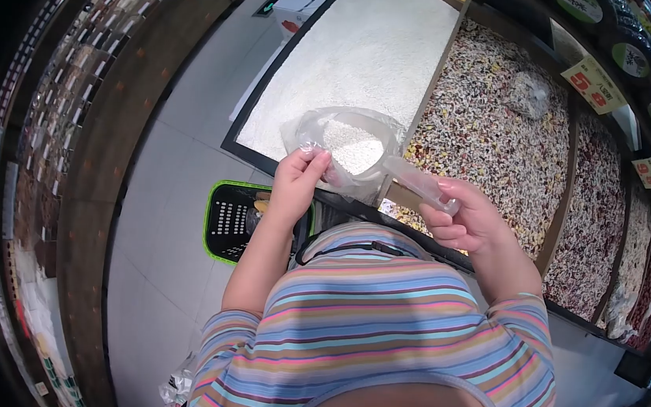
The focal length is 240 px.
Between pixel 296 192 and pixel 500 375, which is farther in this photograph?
pixel 296 192

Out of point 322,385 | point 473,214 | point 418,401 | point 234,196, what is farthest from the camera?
point 234,196

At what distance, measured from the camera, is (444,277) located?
0.838ft

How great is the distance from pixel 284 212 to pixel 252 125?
0.365 m

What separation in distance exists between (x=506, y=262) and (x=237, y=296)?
1.277 ft

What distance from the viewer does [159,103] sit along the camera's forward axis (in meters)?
1.424

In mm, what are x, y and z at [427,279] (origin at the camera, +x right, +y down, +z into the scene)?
(118, 89, 254)

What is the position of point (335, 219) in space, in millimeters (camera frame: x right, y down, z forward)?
(55, 87, 1321)

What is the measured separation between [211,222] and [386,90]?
95.2 centimetres

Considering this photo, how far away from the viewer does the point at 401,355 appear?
0.563 ft

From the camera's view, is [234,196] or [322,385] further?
[234,196]

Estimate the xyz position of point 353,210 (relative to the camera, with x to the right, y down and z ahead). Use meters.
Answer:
(0.063, 0.015, 0.538)

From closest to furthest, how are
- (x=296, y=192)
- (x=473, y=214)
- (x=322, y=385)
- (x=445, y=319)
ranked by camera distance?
(x=322, y=385)
(x=445, y=319)
(x=473, y=214)
(x=296, y=192)

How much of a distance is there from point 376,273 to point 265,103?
1.624 ft

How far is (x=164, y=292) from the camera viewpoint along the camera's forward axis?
146.2 cm

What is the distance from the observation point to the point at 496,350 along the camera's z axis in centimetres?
15.5

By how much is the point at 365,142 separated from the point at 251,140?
0.310 meters

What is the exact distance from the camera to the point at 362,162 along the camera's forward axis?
376mm

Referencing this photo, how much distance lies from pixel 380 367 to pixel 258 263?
8.45 inches

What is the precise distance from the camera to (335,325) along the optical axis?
0.213 m

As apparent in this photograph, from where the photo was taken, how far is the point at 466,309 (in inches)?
8.84

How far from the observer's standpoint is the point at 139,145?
1.474 metres

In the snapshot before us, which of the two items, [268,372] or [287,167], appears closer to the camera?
[268,372]
